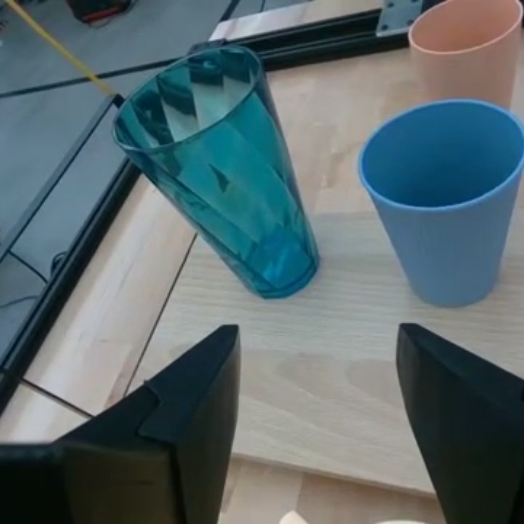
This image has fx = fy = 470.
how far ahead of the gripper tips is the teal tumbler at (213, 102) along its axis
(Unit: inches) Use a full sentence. Measured along the approach axis, the fingertips are short of the teal tumbler at (213, 102) by 8.3in.
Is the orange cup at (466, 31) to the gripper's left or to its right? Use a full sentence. To line up with the orange cup at (466, 31), the gripper must shift right.
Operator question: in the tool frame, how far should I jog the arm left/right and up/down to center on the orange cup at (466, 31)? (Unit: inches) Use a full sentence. In the gripper's own frame, pointing the fingers straight at the orange cup at (466, 31) calls for a shift of 5.4in right and 4.1in up.
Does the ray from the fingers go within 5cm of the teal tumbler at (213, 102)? no
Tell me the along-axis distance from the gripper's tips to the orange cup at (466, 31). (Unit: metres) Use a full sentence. The along-axis distance from the fingertips to the orange cup at (466, 31) works out to 0.310m.
